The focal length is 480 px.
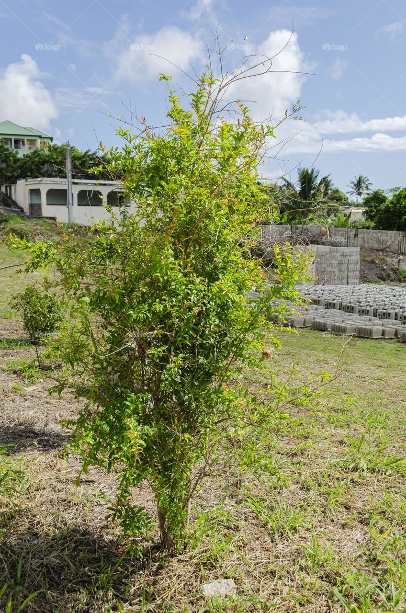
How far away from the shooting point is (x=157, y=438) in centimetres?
258

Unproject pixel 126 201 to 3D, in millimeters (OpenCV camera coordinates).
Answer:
(-498, -682, 3135)

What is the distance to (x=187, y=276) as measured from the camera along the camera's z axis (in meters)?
2.55

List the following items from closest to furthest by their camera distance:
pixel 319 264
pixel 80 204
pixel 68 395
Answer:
pixel 68 395 < pixel 319 264 < pixel 80 204

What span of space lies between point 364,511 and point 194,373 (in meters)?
2.07

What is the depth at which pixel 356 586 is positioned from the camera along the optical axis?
9.05ft

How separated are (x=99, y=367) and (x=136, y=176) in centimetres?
104

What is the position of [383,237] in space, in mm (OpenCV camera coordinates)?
(12108, -4647, 32312)

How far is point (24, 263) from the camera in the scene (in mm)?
2523

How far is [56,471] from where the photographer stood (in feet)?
12.8

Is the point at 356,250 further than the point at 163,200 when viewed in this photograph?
Yes

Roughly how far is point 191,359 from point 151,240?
0.65m

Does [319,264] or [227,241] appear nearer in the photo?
[227,241]

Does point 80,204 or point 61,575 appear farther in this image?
point 80,204

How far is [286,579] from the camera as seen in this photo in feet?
9.37

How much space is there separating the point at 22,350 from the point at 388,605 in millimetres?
6341

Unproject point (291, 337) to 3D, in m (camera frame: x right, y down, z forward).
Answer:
(2.06, 0.72, 11.22)

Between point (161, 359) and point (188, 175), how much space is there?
39.6 inches

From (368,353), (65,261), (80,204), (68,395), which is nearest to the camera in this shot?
(65,261)

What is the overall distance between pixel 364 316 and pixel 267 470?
12111 millimetres

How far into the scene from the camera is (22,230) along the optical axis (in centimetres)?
2372

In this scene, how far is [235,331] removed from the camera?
100 inches

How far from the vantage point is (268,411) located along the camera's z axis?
8.92ft
